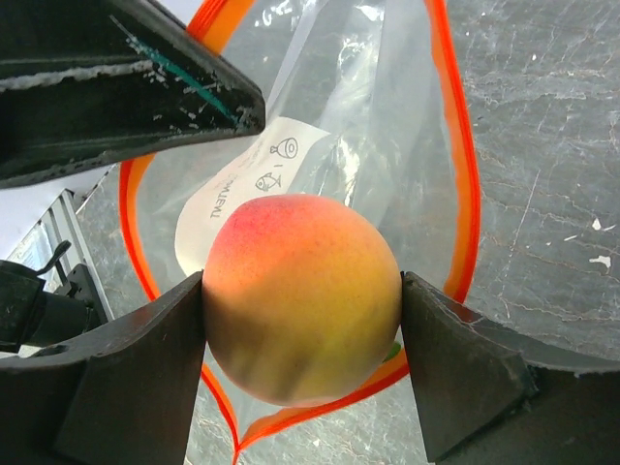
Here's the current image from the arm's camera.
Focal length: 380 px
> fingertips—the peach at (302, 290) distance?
I'd put it at 36mm.
